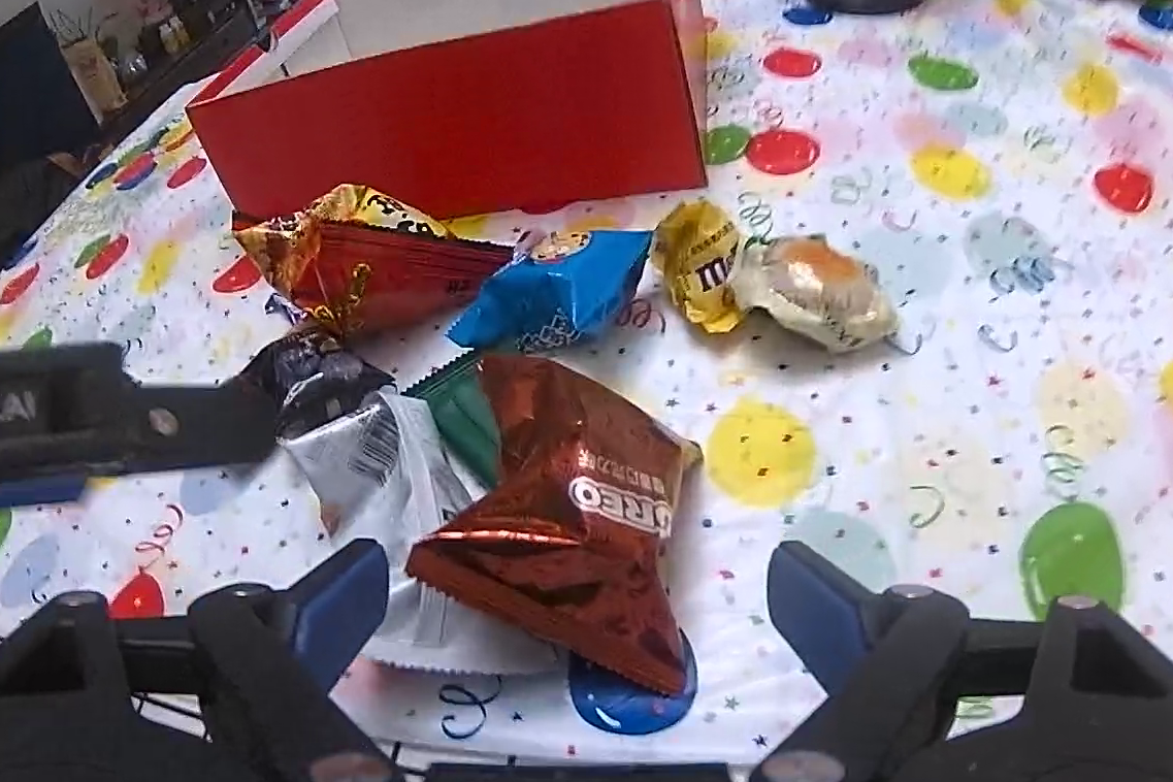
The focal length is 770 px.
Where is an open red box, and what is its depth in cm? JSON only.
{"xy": [474, 125], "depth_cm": 36.5}
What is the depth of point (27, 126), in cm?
190.1
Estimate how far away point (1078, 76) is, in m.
0.378
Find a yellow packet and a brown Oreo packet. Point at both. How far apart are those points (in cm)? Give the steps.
Yellow packet: pixel (701, 269), depth ≈ 29.8 cm
Brown Oreo packet: pixel (577, 507), depth ≈ 19.4 cm
Offset across the image ≈ 8.9 cm
Depth offset = 29.8 − 19.4 = 10.4 cm
Distance = √(offset across the image² + depth offset²) = √(8.9² + 10.4²) = 13.7 cm
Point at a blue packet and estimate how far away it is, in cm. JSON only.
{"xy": [566, 290], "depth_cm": 29.0}
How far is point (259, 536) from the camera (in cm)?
28.6
